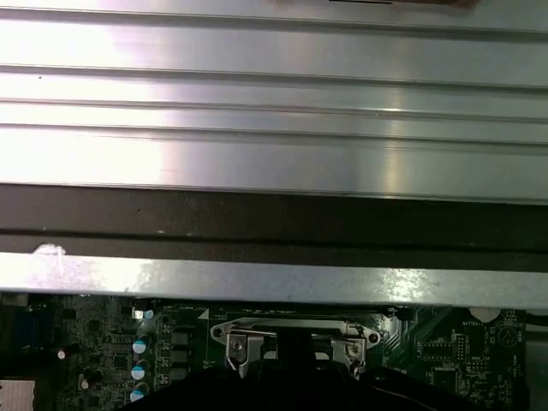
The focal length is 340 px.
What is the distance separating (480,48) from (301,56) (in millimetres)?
120

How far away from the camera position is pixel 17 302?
7.11 inches

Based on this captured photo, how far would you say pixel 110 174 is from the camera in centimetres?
22.4

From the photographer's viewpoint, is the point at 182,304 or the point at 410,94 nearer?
the point at 182,304

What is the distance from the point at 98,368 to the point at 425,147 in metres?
0.25

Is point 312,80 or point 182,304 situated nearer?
point 182,304

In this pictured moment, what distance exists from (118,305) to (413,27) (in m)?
0.26

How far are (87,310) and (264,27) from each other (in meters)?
0.21

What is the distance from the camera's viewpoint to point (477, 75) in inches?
8.86

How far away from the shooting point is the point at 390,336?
0.683 feet

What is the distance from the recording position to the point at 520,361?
209 mm

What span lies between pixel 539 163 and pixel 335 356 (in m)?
0.18

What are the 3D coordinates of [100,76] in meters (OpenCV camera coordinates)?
(-0.116, -0.090, 0.226)

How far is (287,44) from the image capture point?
226 millimetres

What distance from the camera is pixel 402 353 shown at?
8.19 inches

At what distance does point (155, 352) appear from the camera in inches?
8.06

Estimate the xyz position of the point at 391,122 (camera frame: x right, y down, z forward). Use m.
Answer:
(0.079, -0.059, 0.225)

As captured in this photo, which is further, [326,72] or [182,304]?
[326,72]

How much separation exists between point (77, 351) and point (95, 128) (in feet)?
0.47

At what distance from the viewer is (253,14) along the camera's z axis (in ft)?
0.74

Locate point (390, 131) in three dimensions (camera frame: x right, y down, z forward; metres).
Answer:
(0.078, -0.052, 0.225)
